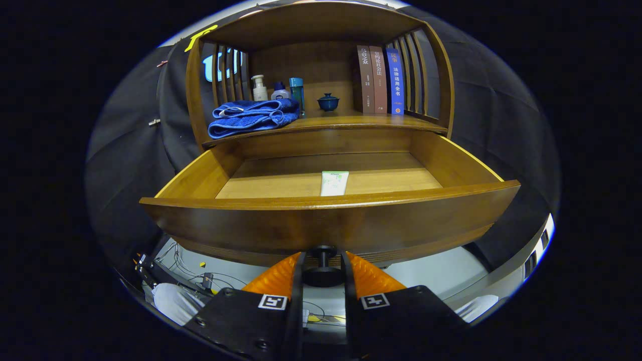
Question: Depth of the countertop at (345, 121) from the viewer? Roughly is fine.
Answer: 12 inches

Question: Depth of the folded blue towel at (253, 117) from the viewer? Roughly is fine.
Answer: 11 inches

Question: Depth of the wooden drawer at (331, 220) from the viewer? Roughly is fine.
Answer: 5 inches

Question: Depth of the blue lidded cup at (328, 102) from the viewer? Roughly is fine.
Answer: 17 inches

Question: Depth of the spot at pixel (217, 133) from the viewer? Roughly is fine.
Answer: 11 inches

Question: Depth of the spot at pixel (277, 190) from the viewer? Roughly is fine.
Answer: 12 inches

